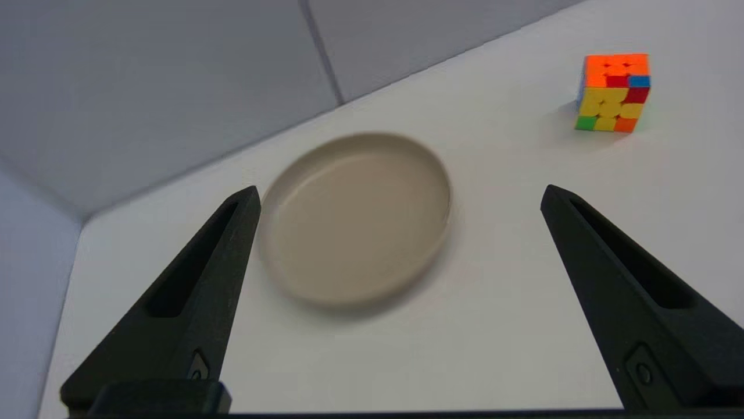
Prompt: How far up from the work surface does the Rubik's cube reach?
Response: Its top is 0.056 m up.

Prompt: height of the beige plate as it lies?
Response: It stands 0.024 m high.

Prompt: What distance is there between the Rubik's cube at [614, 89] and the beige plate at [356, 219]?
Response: roughly 0.282 m

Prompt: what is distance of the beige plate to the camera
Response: Looks like 0.399 m.

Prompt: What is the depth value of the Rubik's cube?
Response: 0.355 m, roughly.

